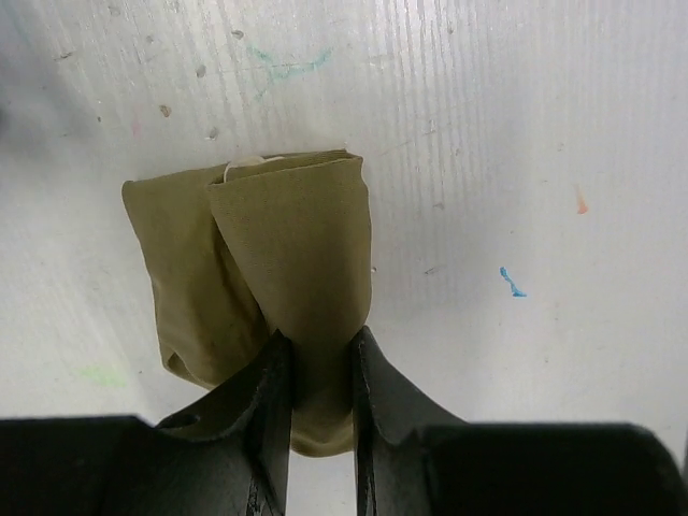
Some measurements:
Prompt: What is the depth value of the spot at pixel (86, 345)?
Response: 14.7 centimetres.

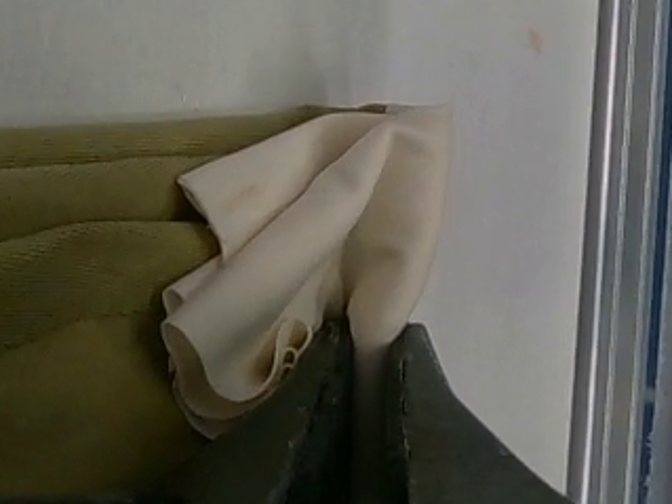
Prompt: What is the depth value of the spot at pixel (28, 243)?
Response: 10.0 centimetres.

